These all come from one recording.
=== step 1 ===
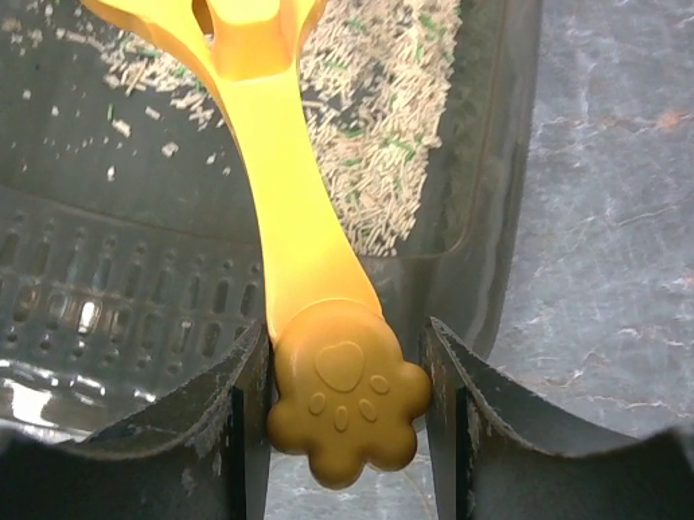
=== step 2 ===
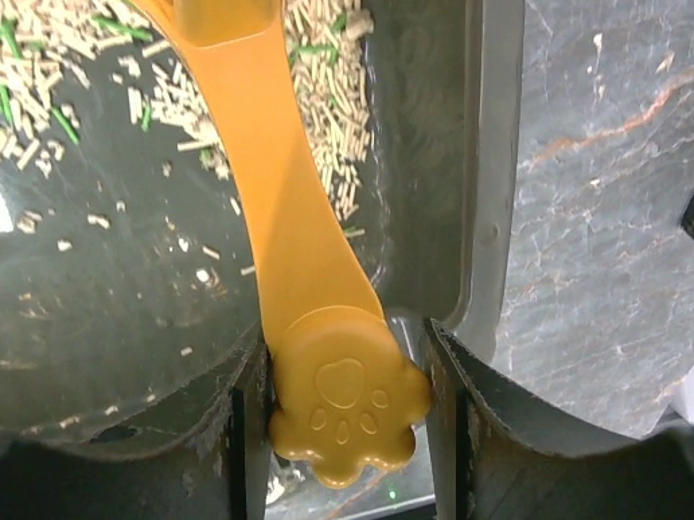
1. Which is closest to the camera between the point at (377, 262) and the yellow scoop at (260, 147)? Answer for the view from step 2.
Pretty sure it's the yellow scoop at (260, 147).
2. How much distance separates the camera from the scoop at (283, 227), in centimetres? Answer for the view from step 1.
13.3cm from the camera.
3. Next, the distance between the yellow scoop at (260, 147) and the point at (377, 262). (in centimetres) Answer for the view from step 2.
Around 14.2cm, point to point.
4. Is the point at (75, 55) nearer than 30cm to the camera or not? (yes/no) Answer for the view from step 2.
Yes
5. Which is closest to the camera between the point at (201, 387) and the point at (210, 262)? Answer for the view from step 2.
The nearer one is the point at (201, 387).
